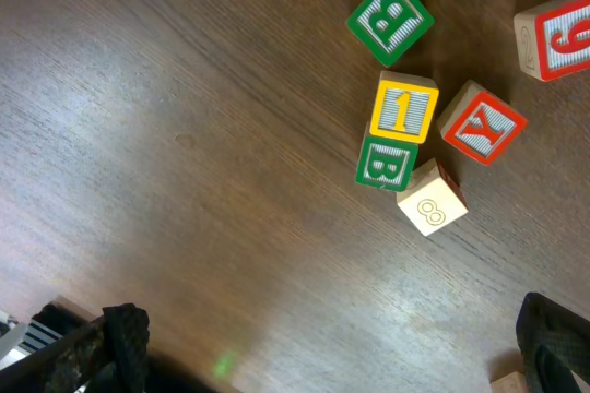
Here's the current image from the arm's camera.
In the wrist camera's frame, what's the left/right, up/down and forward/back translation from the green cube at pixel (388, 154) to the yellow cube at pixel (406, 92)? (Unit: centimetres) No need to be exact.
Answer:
1 centimeter to the right, 3 centimeters up, 2 centimeters back.
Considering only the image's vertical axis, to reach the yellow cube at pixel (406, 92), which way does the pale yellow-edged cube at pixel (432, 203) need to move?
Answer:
Up.
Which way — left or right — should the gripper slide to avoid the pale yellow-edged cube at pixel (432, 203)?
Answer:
Left.
